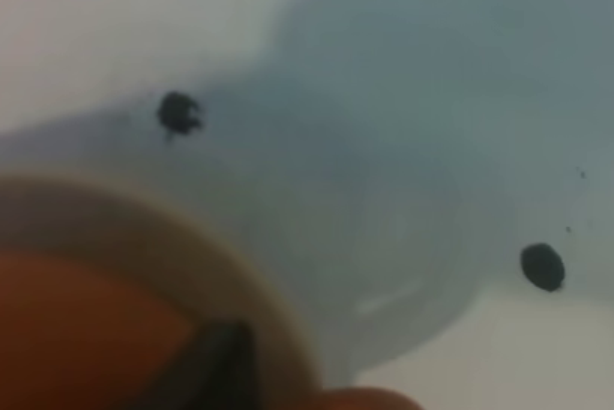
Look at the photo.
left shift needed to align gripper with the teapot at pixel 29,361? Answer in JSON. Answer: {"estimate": true}
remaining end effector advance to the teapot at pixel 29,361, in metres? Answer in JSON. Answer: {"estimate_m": 0.024}
